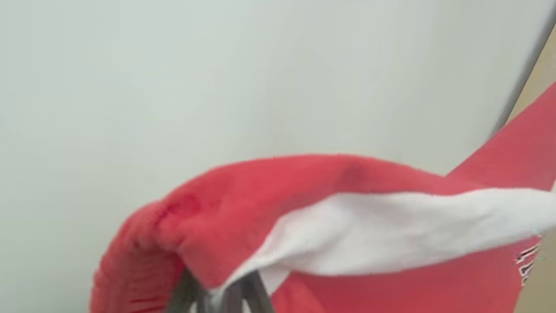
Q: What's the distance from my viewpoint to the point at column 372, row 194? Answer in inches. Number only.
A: 4.4
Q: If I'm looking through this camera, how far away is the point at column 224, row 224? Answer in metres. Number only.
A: 0.091
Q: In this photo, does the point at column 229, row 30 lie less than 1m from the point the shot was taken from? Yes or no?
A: Yes
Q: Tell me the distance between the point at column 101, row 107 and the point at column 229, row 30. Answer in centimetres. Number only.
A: 18.8
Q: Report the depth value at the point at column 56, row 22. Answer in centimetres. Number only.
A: 49.6
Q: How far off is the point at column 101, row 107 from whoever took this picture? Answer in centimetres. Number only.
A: 55.8
